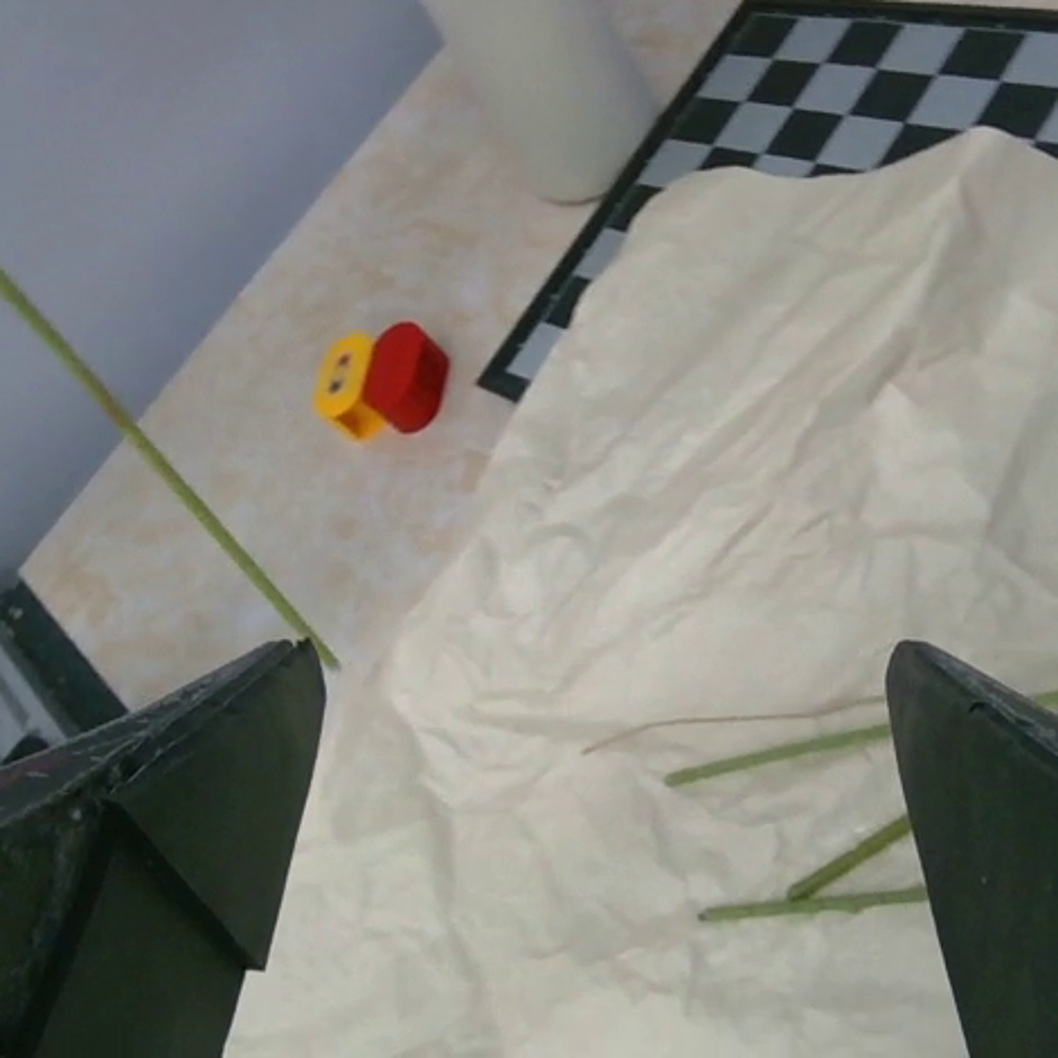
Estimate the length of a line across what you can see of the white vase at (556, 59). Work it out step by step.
True size ≈ 8.9 cm
Edges: (479, 100), (614, 29)
Size in pixels = √((614 − 479)² + (100 − 29)²) = 153 px
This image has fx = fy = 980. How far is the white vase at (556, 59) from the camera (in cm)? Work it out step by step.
Distance from the camera = focal length × true size / size in pixels = 980 × 8.9 / 153 = 57.0 cm
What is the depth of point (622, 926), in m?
0.414
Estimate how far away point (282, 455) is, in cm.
64.8
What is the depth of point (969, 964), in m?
0.114
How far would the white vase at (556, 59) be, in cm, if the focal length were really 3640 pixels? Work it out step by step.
Distance from the camera = focal length × true size / size in pixels = 3640 × 8.9 / 153 = 211.7 cm
